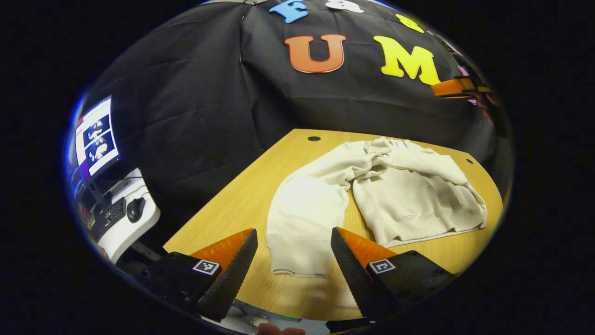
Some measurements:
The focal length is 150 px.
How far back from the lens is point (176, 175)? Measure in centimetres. 55.0 cm
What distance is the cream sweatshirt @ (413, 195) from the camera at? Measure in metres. 0.228 m
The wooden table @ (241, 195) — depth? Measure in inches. 11.9 in
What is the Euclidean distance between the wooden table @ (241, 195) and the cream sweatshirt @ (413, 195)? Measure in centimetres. 36.3 cm
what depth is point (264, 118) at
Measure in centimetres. 77.2 cm
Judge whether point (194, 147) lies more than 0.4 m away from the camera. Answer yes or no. yes
